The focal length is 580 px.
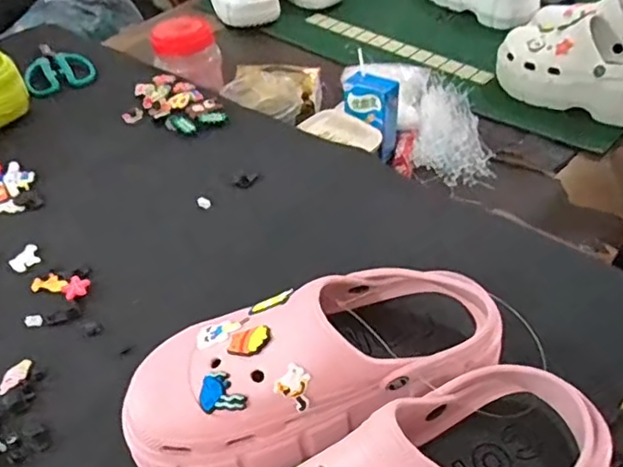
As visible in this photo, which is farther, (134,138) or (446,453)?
(134,138)

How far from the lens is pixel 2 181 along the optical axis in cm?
65.2

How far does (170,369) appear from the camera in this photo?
35.2 cm

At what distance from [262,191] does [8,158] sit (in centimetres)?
30.5

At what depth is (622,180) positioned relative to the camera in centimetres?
79.6

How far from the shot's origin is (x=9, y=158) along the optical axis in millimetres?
688

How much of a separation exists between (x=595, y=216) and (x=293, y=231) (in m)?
0.40

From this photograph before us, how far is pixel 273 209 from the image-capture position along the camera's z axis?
605mm

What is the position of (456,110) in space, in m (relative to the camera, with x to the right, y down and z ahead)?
(0.227, -0.184, 0.925)

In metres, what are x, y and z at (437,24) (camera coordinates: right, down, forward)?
(0.250, -0.399, 1.190)

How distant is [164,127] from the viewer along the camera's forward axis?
2.385ft

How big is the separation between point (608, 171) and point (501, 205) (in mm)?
176

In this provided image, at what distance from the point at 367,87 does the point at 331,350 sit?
20.93 inches

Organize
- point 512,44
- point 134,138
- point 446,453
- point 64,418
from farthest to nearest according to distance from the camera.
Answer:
point 512,44
point 134,138
point 64,418
point 446,453

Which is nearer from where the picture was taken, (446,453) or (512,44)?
(446,453)

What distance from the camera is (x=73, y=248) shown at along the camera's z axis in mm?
566

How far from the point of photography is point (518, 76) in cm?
93.6

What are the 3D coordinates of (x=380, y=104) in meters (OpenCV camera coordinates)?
(0.093, -0.165, 0.793)

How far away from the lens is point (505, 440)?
0.33 metres

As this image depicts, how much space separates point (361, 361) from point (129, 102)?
1.868 feet

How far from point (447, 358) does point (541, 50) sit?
721 millimetres

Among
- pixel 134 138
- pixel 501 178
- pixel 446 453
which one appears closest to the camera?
pixel 446 453

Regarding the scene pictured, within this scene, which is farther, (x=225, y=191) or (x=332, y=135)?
(x=332, y=135)
